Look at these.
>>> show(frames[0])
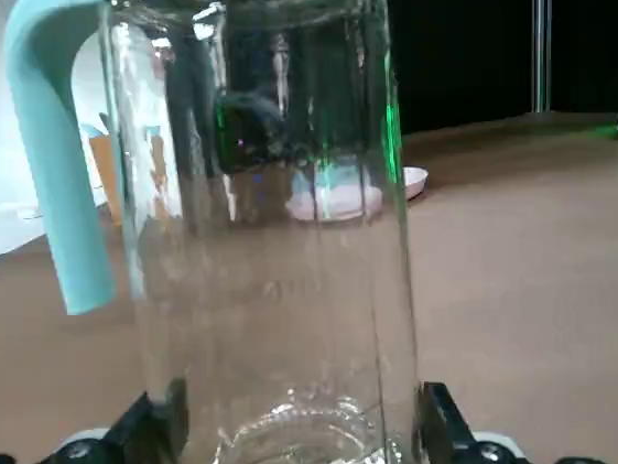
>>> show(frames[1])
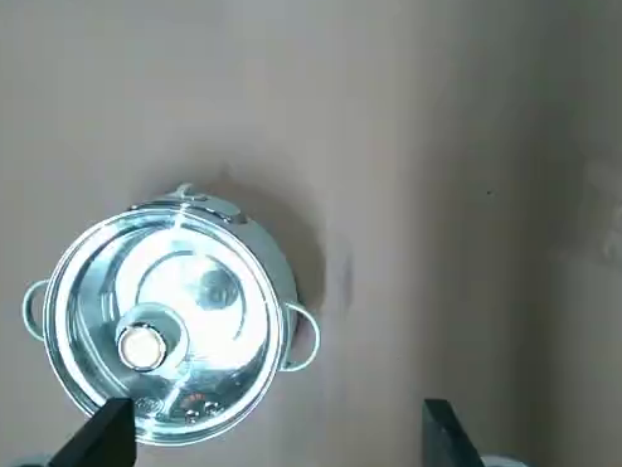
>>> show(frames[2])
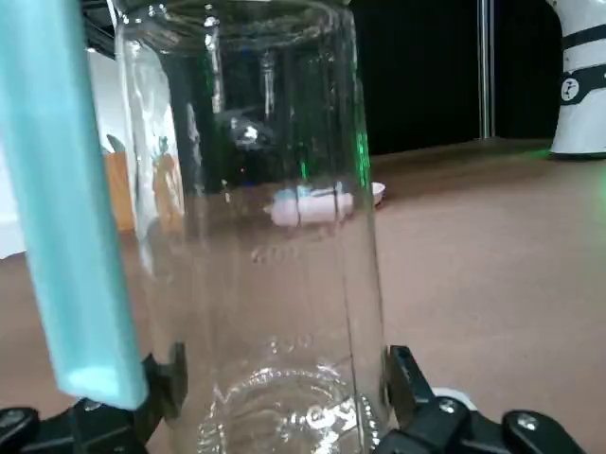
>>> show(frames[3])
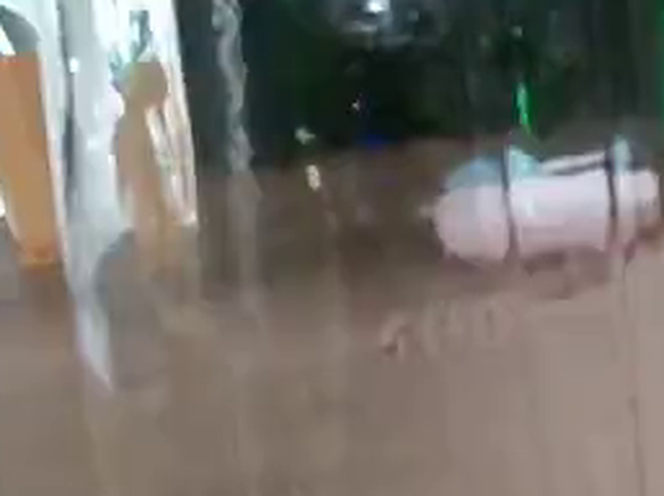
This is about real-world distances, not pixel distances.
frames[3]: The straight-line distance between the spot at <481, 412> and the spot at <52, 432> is 28.3 centimeters.
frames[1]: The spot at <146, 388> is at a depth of 52.8 centimeters.
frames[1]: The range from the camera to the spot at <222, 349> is 58.3 centimeters.
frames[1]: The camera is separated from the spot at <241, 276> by 55.4 centimeters.
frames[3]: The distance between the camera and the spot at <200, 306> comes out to 11.0 centimeters.
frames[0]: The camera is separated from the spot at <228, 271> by 12.7 centimeters.
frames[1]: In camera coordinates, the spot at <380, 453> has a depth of 62.2 centimeters.
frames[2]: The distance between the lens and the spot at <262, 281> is 12.6 centimeters.
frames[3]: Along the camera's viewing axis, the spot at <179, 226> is 10.9 centimeters out.
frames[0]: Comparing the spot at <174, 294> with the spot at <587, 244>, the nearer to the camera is the spot at <174, 294>.
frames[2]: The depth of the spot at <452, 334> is 20.1 centimeters.
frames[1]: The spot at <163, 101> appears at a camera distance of 60.4 centimeters.
